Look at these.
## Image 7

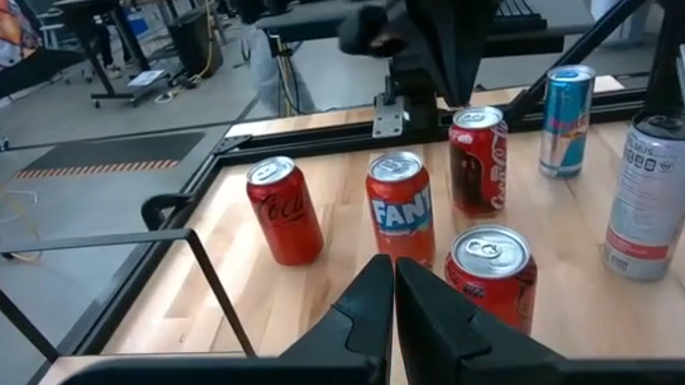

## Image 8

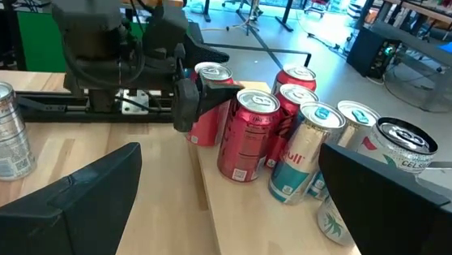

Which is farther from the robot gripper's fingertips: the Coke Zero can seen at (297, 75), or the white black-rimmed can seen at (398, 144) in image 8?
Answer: Coke Zero can
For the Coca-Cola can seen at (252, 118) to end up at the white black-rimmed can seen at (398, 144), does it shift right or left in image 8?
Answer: right
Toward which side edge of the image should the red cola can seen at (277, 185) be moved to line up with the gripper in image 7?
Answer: right
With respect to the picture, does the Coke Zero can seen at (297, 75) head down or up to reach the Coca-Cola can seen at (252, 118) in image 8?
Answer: down
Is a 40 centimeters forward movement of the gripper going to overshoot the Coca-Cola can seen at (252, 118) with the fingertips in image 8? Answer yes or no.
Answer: yes
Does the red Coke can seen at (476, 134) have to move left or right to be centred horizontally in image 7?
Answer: left
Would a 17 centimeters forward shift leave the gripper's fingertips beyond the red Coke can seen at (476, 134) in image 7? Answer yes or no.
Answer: no
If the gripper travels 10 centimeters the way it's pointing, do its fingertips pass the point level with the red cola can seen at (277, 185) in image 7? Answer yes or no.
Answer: no
